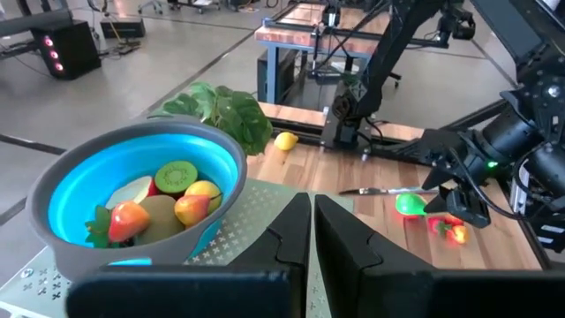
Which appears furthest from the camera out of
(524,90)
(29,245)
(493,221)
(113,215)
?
(29,245)

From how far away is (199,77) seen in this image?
10.513ft

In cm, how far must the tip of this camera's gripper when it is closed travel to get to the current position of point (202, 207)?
20.2

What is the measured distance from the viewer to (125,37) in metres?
4.119

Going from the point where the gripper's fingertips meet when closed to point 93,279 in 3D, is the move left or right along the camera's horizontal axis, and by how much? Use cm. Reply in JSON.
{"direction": "left", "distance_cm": 3.4}

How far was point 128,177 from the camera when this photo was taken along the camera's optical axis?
1.151ft

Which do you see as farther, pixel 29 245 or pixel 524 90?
pixel 29 245

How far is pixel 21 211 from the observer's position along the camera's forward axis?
1.596 metres

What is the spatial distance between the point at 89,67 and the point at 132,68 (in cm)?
44.2

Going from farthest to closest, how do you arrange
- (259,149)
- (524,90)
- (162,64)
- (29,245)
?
1. (162,64)
2. (29,245)
3. (259,149)
4. (524,90)

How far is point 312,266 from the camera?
11.87 inches

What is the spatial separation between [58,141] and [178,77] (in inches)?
55.58

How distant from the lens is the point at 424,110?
8.964 ft

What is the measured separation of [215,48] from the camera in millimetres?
4023

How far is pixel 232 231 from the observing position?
1.089ft

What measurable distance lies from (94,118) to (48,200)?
2605 millimetres

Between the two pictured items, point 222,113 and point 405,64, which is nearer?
point 222,113

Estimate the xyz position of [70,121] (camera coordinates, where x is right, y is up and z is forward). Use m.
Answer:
(-1.798, 0.335, 2.378)

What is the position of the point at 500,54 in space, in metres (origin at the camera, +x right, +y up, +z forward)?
(3.231, 1.594, 4.214)

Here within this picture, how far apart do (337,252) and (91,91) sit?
3435 millimetres

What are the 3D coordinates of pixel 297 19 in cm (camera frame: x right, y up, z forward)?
(8.1, 89.0, 179.3)

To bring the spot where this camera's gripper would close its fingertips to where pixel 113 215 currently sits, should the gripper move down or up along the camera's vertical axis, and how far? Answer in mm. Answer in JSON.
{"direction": "down", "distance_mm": 29}

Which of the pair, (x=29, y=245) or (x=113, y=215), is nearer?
(x=113, y=215)

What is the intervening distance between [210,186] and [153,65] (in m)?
3.616

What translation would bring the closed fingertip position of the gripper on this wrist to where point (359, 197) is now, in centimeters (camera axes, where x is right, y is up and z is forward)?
(14.8, -5.7, 49.1)

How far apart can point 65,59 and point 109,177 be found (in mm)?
3449

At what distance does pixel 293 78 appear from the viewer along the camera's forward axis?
103.74 inches
